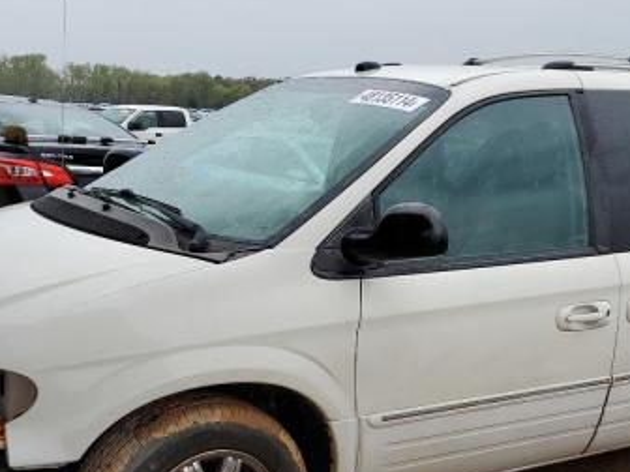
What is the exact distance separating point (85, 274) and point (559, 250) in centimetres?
164

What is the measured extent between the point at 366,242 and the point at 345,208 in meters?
0.15

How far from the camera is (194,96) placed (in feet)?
149

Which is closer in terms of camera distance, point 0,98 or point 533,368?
point 533,368

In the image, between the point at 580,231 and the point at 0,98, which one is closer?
the point at 580,231

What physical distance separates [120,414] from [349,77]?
1743mm

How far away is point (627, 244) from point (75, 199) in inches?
79.7

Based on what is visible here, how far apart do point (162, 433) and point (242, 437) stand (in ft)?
0.80

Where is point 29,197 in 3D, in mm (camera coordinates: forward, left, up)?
(7146, 2055, 269)

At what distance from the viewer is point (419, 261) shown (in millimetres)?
3113

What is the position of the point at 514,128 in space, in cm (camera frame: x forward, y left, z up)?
(346, -71, 38)

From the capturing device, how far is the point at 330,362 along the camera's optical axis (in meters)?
2.95

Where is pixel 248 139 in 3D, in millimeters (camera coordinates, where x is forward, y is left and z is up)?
(3660, 245, 355)

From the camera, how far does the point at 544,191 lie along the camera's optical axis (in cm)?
346

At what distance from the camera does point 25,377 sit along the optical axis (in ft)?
8.59

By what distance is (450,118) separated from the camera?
3277mm

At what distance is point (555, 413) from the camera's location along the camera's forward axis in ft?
11.3

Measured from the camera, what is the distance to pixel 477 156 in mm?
3349

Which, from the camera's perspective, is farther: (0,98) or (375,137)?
(0,98)

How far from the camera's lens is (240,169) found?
3.45 metres

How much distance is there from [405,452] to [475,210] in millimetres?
848

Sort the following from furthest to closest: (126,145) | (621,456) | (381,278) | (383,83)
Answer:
(126,145), (621,456), (383,83), (381,278)

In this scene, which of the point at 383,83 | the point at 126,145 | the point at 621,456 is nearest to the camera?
the point at 383,83
